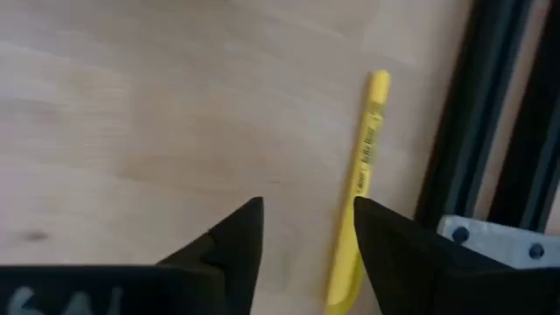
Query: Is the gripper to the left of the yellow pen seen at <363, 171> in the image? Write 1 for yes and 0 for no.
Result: 1
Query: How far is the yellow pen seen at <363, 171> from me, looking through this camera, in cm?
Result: 16cm
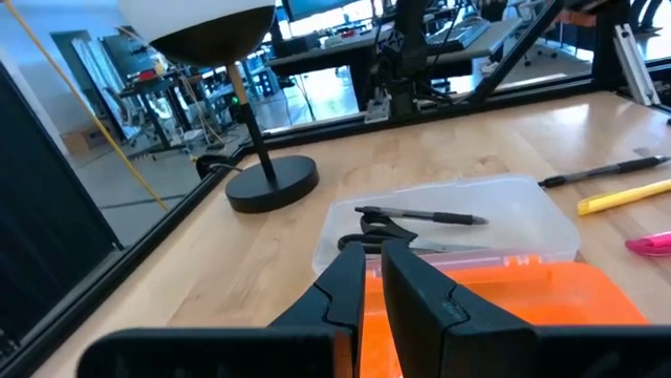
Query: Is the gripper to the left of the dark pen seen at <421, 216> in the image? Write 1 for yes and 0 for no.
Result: 1
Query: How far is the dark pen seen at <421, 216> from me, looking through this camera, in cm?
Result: 37cm
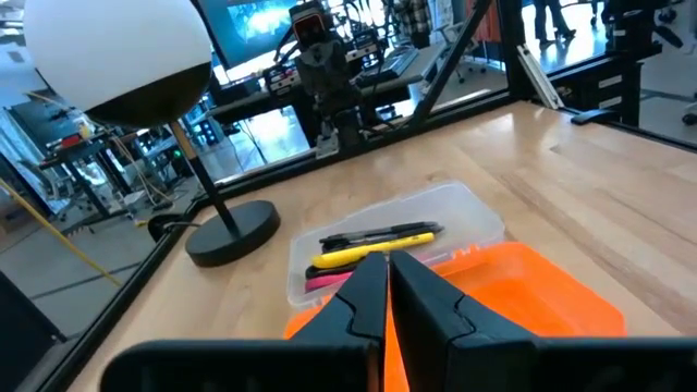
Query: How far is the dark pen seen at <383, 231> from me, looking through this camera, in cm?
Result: 42cm
